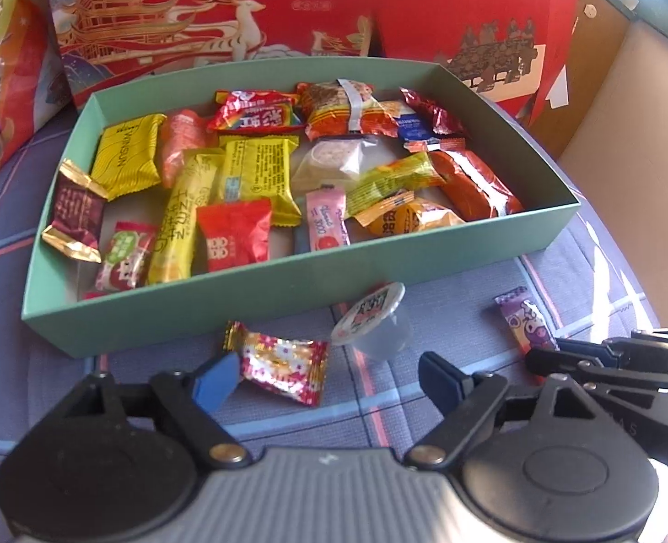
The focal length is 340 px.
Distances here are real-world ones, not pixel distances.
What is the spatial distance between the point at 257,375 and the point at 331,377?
0.042m

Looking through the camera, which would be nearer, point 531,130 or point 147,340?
point 147,340

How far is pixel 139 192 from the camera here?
0.228m

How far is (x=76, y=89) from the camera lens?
0.236 meters

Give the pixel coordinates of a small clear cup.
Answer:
[376,328]

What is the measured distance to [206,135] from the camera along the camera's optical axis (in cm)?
26.7

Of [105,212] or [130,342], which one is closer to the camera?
[130,342]

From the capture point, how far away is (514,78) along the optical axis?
1.682ft

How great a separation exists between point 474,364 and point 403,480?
16.3 cm

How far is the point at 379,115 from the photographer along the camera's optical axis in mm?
274

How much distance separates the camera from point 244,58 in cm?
28.6

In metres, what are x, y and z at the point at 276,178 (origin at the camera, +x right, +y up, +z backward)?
(-0.039, 0.064, -0.226)

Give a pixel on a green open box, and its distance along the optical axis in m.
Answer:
(214, 305), 0.161 m

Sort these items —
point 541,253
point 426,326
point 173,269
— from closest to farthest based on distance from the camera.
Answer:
point 173,269 → point 426,326 → point 541,253

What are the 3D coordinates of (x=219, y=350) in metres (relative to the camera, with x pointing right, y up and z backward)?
(-0.064, -0.044, -0.180)

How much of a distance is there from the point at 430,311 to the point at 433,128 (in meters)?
0.184

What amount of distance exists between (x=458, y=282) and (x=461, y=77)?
456 mm

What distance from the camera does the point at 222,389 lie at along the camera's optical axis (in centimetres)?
12.0

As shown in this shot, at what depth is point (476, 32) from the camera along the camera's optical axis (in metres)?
0.418
